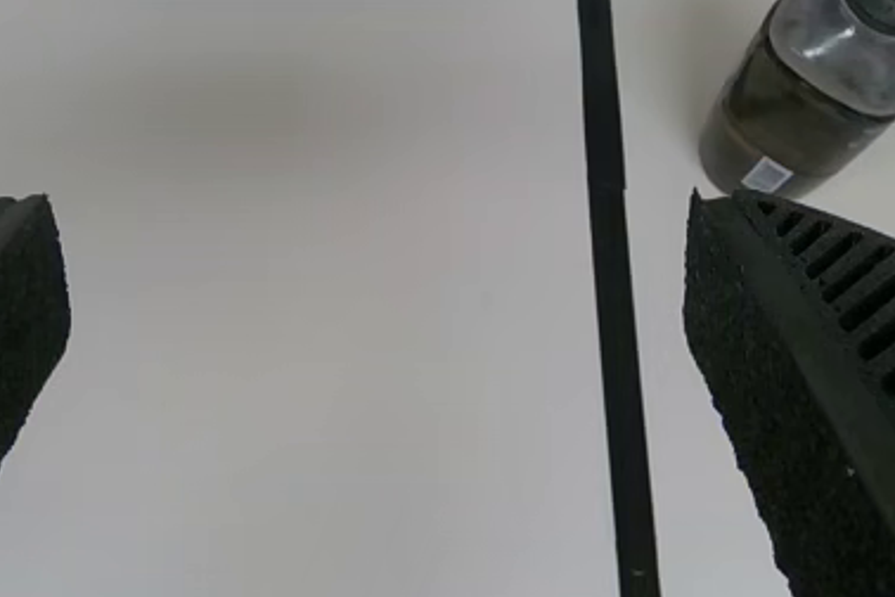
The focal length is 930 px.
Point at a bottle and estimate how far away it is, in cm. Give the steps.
Position in the image: (853, 41)
Edge pixels: (775, 7), (890, 122)
Apparent size = √((890 - 775)² + (122 - 7)²) = 163 px
Physical size ≈ 6.5 cm
Depth = focal length · physical size / apparent size = 930 · 6.5 / 163 = 37.1 cm
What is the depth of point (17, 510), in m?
0.394
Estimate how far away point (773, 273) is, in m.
0.096
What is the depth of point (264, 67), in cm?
49.2
